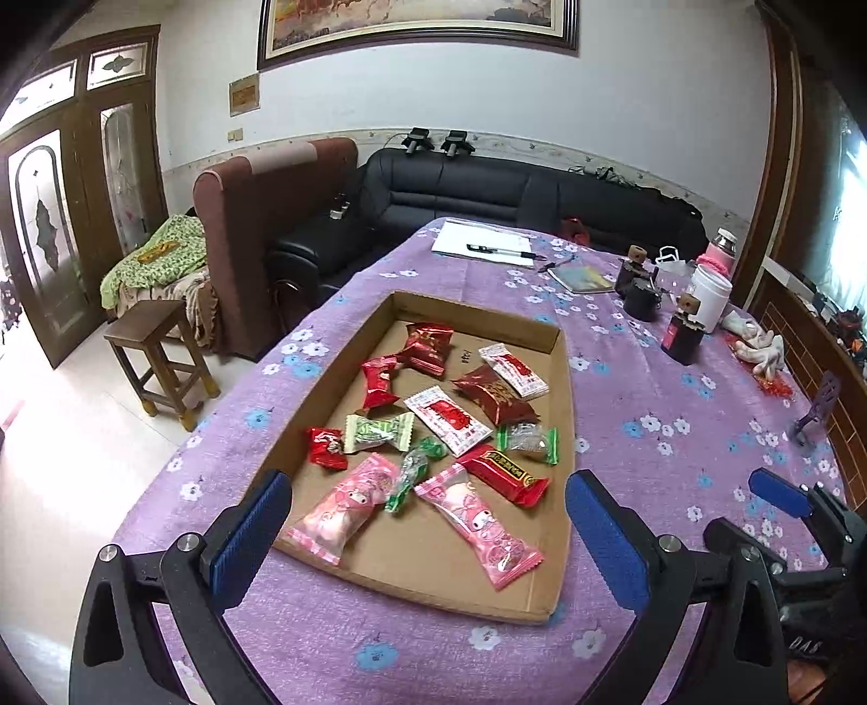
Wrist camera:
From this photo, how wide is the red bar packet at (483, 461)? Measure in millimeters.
25 millimeters
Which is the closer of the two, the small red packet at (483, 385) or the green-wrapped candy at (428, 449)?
the green-wrapped candy
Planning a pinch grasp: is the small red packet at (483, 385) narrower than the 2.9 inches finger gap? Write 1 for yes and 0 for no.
1
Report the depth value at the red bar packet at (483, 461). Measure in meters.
0.240 meters
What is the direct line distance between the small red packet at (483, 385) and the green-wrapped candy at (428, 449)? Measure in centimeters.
7.9 centimeters
